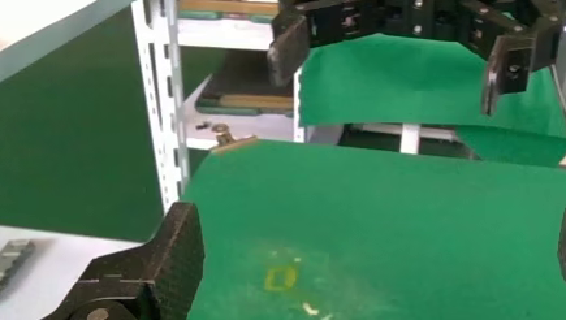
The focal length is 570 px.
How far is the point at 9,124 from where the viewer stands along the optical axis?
2.637m

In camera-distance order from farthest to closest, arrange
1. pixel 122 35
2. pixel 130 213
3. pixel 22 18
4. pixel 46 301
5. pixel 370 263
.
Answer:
1. pixel 122 35
2. pixel 130 213
3. pixel 46 301
4. pixel 370 263
5. pixel 22 18

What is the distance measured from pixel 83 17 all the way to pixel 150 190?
5.642 feet

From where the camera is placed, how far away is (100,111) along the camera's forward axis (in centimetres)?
274.8

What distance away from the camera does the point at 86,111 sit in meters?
2.749

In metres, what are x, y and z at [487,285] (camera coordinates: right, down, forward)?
(0.218, 0.134, 0.579)

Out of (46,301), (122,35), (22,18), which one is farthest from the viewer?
(122,35)

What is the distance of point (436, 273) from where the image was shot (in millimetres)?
597

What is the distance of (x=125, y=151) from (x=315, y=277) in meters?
1.959

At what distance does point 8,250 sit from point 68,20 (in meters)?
0.448

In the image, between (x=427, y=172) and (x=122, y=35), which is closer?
(x=427, y=172)

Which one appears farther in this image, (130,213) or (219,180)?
(130,213)

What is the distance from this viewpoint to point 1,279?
0.772 m

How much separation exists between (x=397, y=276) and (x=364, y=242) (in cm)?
6.5

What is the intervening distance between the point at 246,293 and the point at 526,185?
412 millimetres

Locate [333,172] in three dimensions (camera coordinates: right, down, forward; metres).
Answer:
(0.072, 0.018, 0.780)

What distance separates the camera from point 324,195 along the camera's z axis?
72.9 centimetres

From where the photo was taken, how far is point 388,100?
5.660 feet

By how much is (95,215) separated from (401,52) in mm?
1202

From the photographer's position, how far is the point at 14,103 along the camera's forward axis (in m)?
2.818

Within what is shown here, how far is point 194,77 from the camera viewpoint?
286.7 cm

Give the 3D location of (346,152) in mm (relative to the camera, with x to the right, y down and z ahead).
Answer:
(95, -10, 824)
